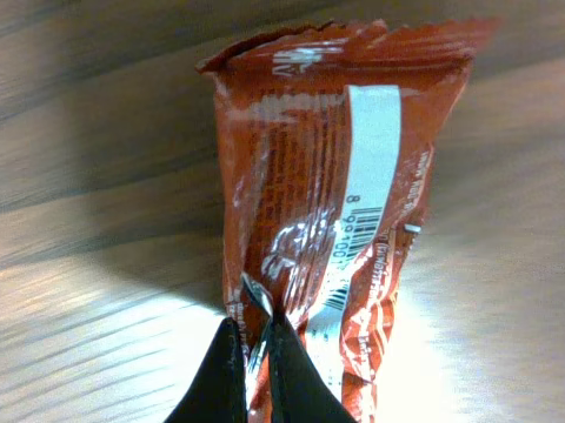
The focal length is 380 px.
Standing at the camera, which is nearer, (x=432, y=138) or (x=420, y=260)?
(x=432, y=138)

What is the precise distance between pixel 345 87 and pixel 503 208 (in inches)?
2.25

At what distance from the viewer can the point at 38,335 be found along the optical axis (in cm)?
10.1

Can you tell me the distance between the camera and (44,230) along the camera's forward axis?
91 millimetres

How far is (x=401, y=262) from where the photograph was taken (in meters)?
0.10

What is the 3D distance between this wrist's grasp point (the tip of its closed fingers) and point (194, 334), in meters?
0.02

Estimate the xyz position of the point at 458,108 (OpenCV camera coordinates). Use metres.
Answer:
(0.040, -0.024, 0.092)

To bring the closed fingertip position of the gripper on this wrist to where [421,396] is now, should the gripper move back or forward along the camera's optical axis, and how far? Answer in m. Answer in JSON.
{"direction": "forward", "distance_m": 0.027}

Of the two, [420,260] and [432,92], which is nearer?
[432,92]

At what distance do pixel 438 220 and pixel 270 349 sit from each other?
2.16 inches

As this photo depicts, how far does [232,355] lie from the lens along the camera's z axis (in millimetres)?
73

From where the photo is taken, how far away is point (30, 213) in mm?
89

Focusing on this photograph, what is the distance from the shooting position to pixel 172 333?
0.10 meters

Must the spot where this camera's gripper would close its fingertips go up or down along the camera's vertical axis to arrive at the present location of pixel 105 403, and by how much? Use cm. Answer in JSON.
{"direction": "down", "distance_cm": 2.4}

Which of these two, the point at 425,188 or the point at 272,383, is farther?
the point at 425,188

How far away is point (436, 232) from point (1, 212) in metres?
0.11

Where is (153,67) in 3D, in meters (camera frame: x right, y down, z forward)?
(-0.028, -0.032, 0.081)

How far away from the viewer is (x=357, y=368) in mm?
101

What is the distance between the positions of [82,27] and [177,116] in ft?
0.09

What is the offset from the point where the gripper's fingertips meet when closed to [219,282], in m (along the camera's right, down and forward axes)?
(-0.008, -0.016, 0.006)

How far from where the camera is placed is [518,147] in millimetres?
96

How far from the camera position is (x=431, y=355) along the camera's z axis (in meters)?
0.12

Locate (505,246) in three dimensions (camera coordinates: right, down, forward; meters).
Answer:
(0.058, 0.009, 0.105)

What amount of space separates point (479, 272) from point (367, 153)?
0.06 m
